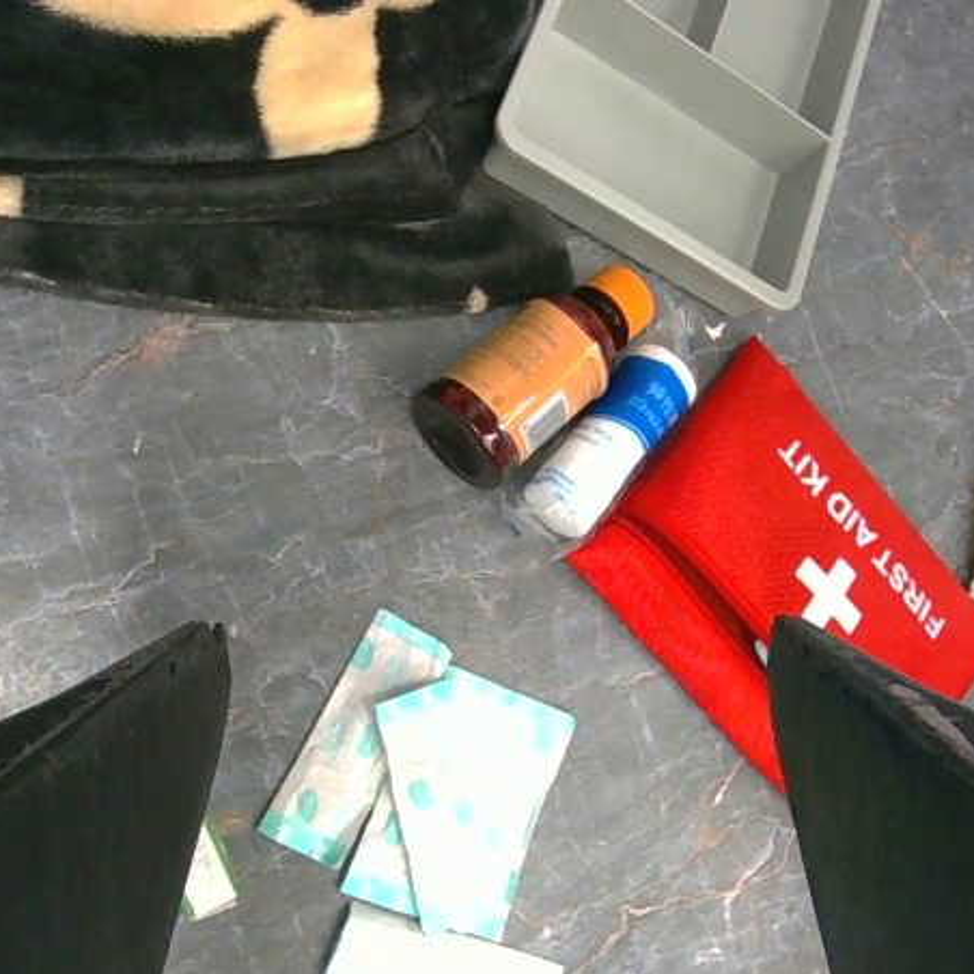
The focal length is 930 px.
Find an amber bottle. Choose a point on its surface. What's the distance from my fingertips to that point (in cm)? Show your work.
Where the fingertips would meet: at (493, 637), depth ≈ 14.9 cm
Amber bottle: at (501, 404), depth ≈ 32.2 cm
Ahead = object depth − fingertip depth = 32.2 − 14.9 = 17.3 cm
Right of the fingertips ≈ 0.0 cm
Down from the fingertips ≈ -5.9 cm
Total distance = √(ahead² + right² + down²) = √(17.3² + 0.0² + (-5.9)²) = 18.3 cm
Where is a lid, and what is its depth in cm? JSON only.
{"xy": [615, 281], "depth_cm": 35.6}
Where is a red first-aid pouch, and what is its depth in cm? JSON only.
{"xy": [755, 533], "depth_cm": 37.9}
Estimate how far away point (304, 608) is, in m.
0.33
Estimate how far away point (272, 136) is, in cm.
29.0
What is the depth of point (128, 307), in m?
0.32
